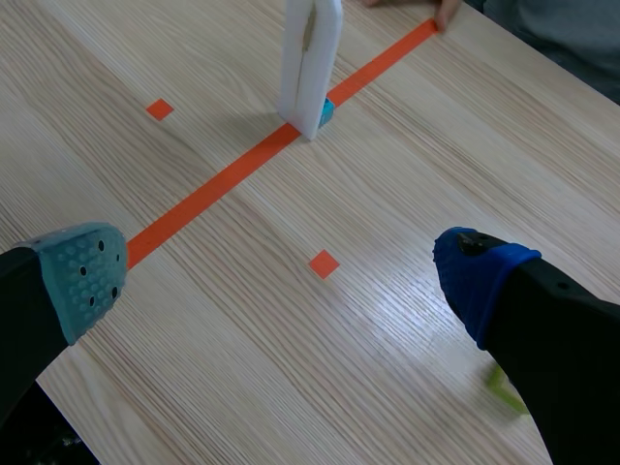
Give me the depth of the spot at column 176, row 374.

It's about 27.8 cm away.

How far is the spot at column 274, row 443 from where the picture was taken?

26.8 cm from the camera.

whats closer to the camera the spot at column 276, row 188 or the card at column 310, row 58

The card at column 310, row 58, it seems.

Which would the camera see as farther away: the spot at column 160, row 410 or the spot at column 47, row 271?

The more distant is the spot at column 160, row 410.

Depth of the spot at column 345, row 253 from the viewer?

Roughly 33.2 cm.

Give me the depth of the spot at column 508, row 414.

The depth is 29.4 cm.

